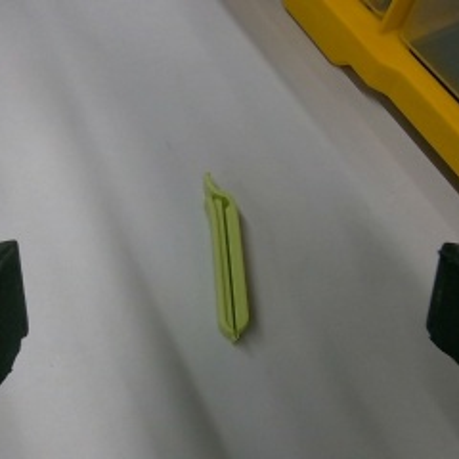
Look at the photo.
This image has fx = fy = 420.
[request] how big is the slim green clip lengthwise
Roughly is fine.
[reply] Roughly 6 cm.
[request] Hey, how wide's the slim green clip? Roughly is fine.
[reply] Roughly 1 cm.
